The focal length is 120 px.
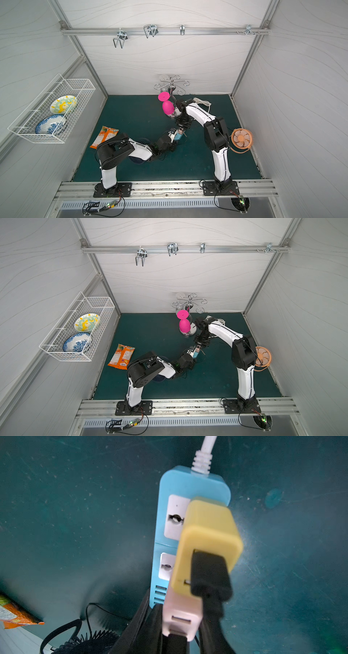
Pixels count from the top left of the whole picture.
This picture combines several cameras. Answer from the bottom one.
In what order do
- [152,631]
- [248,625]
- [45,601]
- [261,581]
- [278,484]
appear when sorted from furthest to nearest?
[45,601], [248,625], [261,581], [278,484], [152,631]

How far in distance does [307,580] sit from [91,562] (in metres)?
0.285

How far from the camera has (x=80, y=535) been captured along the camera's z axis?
161 millimetres

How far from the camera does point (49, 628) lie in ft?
1.190

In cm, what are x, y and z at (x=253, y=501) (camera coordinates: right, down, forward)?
(6.9, -3.4, 10.9)

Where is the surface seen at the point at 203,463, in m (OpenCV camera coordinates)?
(0.018, -0.050, 0.081)

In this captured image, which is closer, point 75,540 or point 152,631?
point 152,631

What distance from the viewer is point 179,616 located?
7.6cm

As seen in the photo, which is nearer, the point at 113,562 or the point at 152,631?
the point at 152,631

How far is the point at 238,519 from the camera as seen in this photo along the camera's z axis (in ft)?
0.388

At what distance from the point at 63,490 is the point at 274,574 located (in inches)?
10.03

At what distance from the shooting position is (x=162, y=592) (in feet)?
0.399

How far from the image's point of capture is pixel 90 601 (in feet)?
0.802

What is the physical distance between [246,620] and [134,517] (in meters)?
0.220

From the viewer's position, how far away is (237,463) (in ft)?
0.319

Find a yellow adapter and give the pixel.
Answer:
(207, 534)

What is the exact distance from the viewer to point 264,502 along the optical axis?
10.8 centimetres

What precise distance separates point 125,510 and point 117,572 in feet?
0.321
